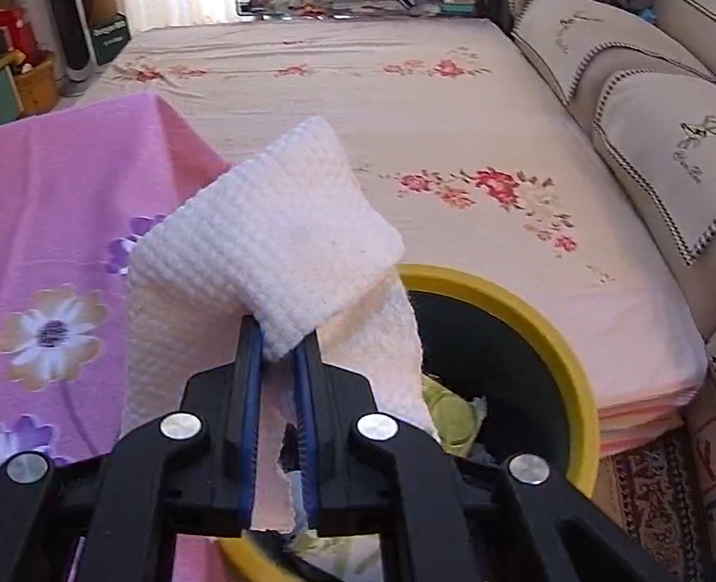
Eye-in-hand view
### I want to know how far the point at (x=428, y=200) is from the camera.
114.0 cm

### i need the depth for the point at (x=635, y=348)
84.7 cm

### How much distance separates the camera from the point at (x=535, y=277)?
97.5 cm

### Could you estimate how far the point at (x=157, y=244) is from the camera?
12.0 cm

